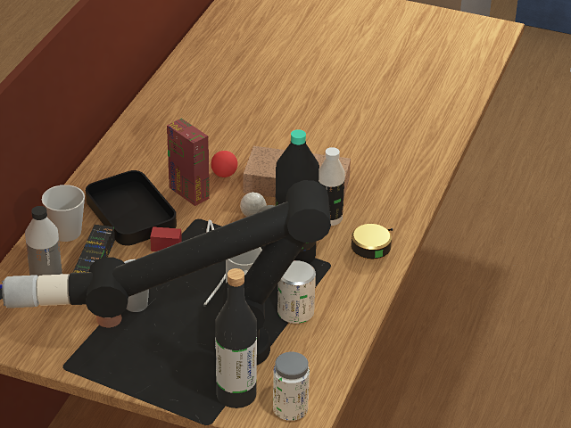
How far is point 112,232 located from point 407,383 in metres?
1.054

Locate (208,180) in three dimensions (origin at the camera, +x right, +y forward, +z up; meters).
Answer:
(-0.169, 3.288, 0.073)

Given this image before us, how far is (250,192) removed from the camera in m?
3.333

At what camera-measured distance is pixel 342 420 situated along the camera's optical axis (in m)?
3.765

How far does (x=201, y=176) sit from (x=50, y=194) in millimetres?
328

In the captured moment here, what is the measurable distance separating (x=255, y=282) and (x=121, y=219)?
0.556 meters

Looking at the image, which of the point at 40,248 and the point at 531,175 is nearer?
the point at 40,248

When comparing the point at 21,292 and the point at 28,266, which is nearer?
the point at 21,292

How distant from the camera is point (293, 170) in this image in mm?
2997

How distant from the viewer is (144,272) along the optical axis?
2773 mm

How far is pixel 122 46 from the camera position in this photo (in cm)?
361.8

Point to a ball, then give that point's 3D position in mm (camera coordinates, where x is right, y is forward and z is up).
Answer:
(252, 203), at (-72, 3232, 22)

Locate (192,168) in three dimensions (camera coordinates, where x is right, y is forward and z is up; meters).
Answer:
(-0.202, 3.240, 0.098)

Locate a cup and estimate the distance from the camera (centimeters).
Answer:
(65, 209), 313.0 centimeters

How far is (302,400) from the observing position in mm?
2768

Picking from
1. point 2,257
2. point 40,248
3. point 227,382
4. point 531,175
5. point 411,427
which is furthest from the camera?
point 531,175

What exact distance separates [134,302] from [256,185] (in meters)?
0.462

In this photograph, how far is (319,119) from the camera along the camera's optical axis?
3.572 meters

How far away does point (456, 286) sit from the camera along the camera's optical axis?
4.174m
